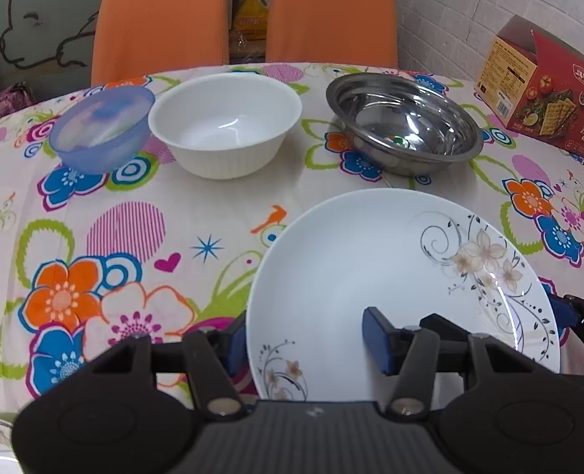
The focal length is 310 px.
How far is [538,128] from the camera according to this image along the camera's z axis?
0.329m

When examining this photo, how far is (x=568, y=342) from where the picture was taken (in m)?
0.162

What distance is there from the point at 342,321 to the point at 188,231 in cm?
11.5

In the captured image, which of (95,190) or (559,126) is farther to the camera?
(559,126)

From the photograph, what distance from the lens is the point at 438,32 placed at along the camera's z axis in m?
0.711

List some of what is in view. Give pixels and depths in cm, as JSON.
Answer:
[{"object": "red cracker box", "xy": [551, 98], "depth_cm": 28.5}, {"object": "white bowl", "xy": [224, 123], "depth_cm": 25.9}, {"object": "white plate", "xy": [351, 261], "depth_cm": 17.1}, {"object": "steel bowl", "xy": [405, 123], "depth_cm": 27.1}, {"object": "blue translucent bowl", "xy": [101, 127], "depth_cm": 24.2}]

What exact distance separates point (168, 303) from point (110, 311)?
0.128 feet

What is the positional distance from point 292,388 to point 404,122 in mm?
252

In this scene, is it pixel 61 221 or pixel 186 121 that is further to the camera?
pixel 186 121

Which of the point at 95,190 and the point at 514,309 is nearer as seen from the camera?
the point at 514,309

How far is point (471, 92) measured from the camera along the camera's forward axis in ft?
1.305

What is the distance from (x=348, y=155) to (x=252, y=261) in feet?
0.436

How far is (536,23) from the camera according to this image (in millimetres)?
385

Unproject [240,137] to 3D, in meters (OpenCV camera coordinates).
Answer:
(-0.046, -0.086, 0.262)

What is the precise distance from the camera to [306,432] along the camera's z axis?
5.2 cm

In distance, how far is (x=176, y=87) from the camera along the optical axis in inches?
8.89

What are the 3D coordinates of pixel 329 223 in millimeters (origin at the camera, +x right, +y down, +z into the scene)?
(20, -7, 167)

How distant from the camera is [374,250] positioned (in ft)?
0.576
